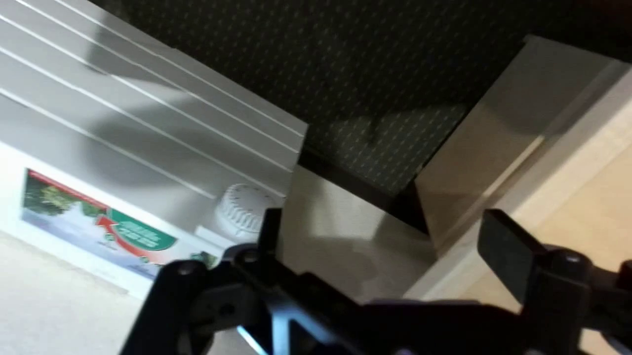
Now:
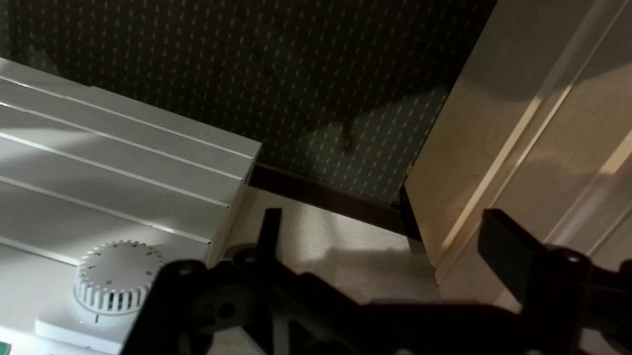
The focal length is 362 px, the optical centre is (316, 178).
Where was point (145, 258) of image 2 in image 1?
[264, 199]
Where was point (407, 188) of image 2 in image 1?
[417, 184]
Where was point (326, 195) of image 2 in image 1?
[344, 177]
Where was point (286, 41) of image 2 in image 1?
[340, 40]
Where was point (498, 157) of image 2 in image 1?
[504, 173]
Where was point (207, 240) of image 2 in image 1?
[283, 195]
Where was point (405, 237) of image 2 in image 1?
[406, 225]
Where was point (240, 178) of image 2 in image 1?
[296, 151]
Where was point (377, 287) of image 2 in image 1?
[381, 259]
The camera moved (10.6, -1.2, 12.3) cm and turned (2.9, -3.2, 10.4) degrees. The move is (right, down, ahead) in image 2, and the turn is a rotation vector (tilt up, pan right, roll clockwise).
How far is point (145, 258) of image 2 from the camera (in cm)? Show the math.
In image 1: (264, 199)
Lens distortion: small
With the camera's turn undone = (264, 199) rotated by (-2.9, 3.2, -10.4) degrees = (290, 224)
Parallax in x = 290 - 145 = 145 px
Pixels from centre = 290 - 316 = -26 px
Depth = (focal length * move right - pixels from centre * move ahead) / parallax = (362 * 10.6 - (-26) * 12.3) / 145 = (3837.2 - (-319.8)) / 145 = 4157 / 145 = 28.7 cm
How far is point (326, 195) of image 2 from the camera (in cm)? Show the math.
In image 1: (344, 177)
Lens distortion: small
With the camera's turn undone = (344, 177) rotated by (-2.9, 3.2, -10.4) degrees = (365, 188)
Parallax in x = 365 - 326 = 39 px
Pixels from centre = 365 - 316 = 49 px
Depth = (focal length * move right - pixels from centre * move ahead) / parallax = (362 * 10.6 - 49 * 12.3) / 39 = (3837.2 - 602.7) / 39 = 3234.5 / 39 = 82.9 cm
